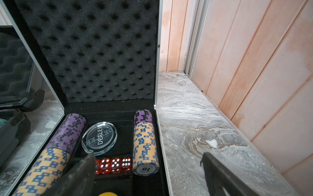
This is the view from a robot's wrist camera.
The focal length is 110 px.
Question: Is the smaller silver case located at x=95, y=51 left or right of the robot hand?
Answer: Left

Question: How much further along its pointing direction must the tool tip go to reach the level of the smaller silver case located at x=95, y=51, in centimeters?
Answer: 14.0 cm

